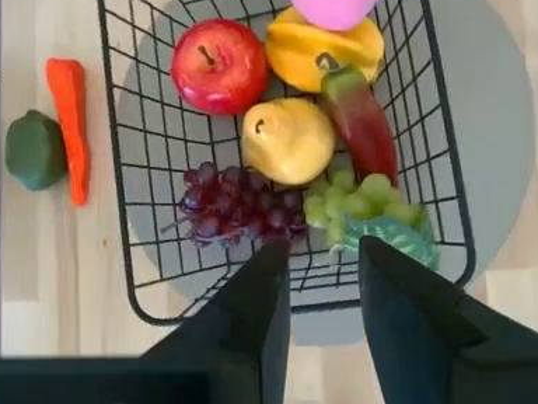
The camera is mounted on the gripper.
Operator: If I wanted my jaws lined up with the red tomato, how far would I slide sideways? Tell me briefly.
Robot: Maybe 51 millimetres to the left.
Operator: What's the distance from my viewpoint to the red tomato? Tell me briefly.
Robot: Looks like 358 millimetres.
